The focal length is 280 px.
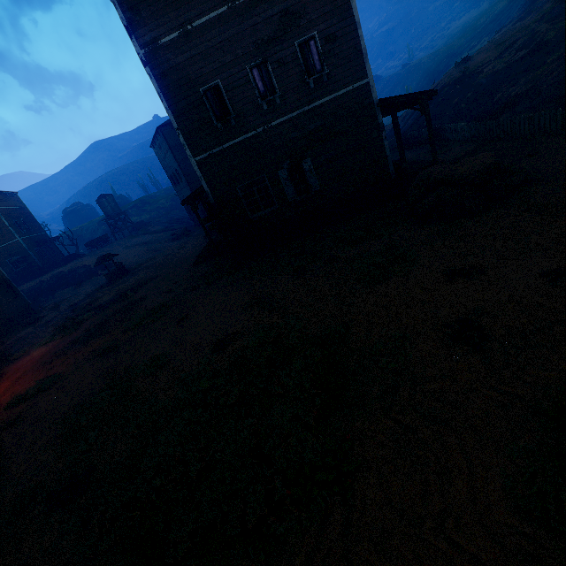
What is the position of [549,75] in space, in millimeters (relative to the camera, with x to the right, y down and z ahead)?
(14361, -11170, 15242)

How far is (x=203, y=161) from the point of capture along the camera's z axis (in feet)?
40.0

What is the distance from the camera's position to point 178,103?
11312 millimetres

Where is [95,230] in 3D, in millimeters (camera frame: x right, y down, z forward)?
(-37789, -10581, 56906)

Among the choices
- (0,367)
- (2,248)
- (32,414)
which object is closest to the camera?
(32,414)

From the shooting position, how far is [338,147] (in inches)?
477

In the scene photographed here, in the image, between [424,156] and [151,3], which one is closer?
[151,3]

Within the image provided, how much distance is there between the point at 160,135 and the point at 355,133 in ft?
86.1

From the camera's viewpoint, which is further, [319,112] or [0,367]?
[0,367]

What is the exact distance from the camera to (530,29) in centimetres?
2133

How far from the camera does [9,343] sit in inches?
763

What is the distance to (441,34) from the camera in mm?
72688

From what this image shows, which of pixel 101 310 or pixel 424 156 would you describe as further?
pixel 424 156

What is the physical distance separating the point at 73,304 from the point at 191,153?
1851cm

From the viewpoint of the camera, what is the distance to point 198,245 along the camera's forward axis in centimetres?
2400

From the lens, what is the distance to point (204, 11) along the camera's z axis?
10.2m

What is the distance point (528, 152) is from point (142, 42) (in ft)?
51.5

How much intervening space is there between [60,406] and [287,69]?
1403cm

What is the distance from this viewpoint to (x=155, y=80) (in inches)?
432

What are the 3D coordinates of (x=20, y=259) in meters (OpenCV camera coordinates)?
(-31.42, -2.81, 33.91)

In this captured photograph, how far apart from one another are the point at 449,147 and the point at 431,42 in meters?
84.2

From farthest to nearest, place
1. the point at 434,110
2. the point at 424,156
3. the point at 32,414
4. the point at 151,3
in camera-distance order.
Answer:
the point at 434,110 > the point at 424,156 > the point at 151,3 > the point at 32,414

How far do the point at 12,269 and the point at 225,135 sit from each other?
129ft
